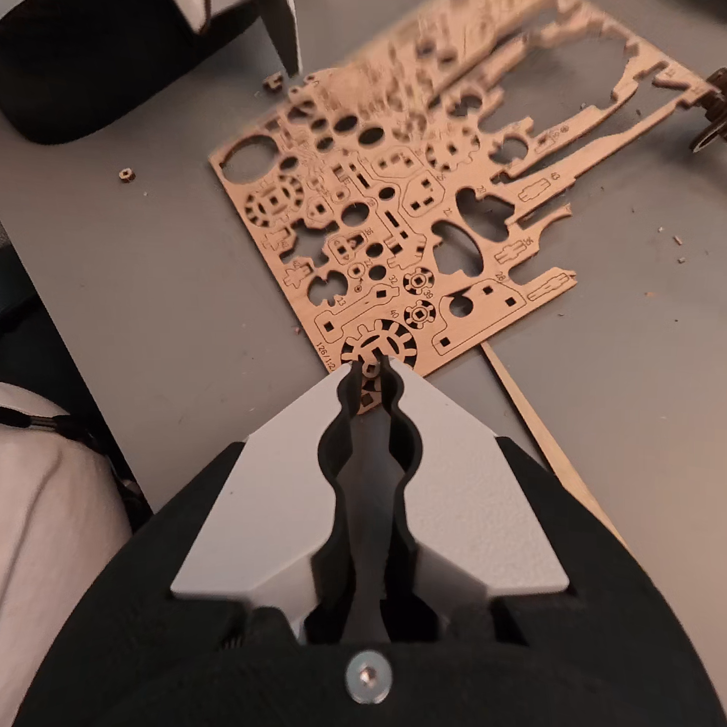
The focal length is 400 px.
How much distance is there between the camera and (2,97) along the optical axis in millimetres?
256

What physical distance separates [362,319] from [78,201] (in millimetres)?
183

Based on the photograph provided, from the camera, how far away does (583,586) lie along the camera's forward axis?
6.0 centimetres

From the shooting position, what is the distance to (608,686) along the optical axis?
0.048m

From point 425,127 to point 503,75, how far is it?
0.050 m

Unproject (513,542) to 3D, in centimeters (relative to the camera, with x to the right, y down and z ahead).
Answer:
(2.7, 3.2, 6.8)

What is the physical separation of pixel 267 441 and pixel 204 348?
101 mm

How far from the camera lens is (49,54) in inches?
10.15

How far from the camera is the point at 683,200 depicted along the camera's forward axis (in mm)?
166

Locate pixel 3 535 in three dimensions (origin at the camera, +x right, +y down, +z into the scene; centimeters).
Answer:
(-18.1, 8.7, 20.1)

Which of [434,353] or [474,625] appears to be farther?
[434,353]

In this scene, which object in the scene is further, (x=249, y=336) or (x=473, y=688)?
(x=249, y=336)

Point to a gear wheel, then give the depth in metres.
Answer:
(397, 338), 0.160 metres

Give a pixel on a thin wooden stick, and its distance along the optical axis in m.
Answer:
[534, 416], 0.142 m

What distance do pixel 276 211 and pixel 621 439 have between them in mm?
175

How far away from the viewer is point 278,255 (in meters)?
0.189

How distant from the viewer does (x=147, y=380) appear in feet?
0.589

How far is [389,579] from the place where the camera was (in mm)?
129

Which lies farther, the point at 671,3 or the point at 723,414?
the point at 671,3

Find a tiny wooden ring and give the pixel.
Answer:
[125,174]
